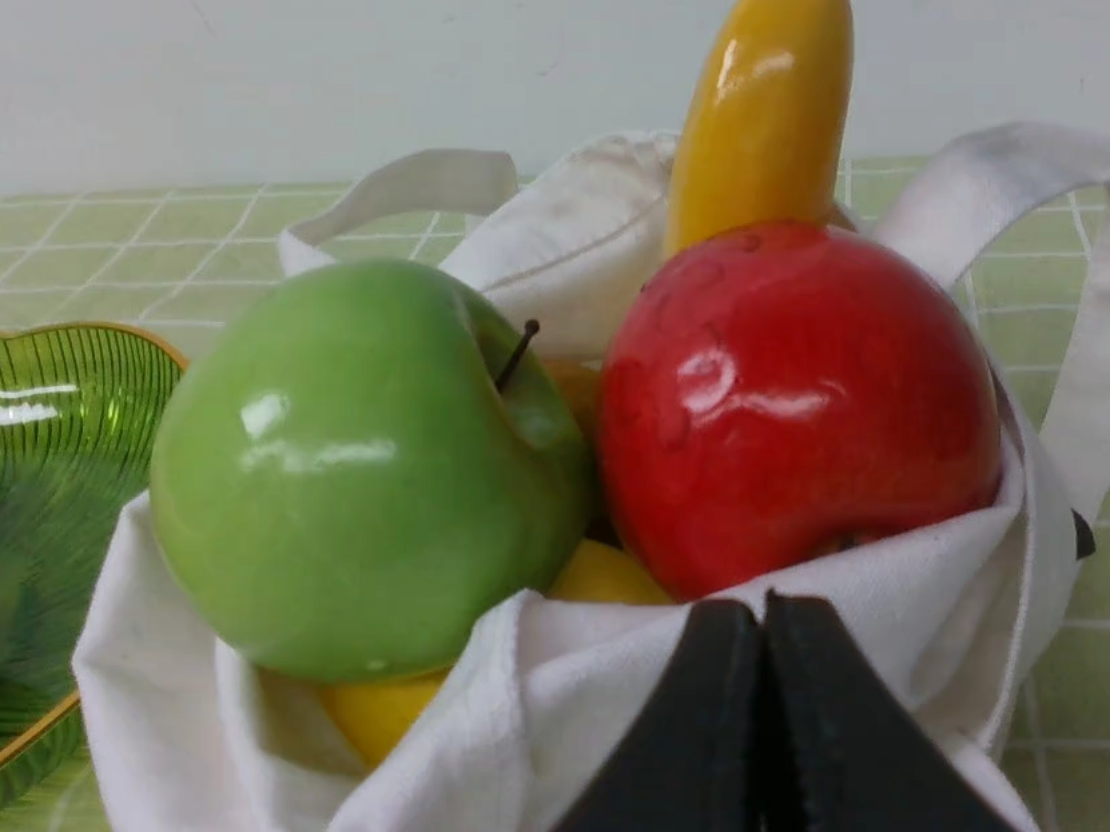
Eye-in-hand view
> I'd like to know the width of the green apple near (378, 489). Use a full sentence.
Edge to edge, the green apple near (378, 489) spans 0.076 m.
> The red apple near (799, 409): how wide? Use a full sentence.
The true width of the red apple near (799, 409) is 0.073 m.
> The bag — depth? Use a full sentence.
The camera's distance to the bag comes out to 0.225 m.
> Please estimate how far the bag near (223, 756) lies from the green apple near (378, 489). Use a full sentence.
Measured in 3D, the distance from the bag near (223, 756) to the green apple near (378, 489) is 0.063 m.
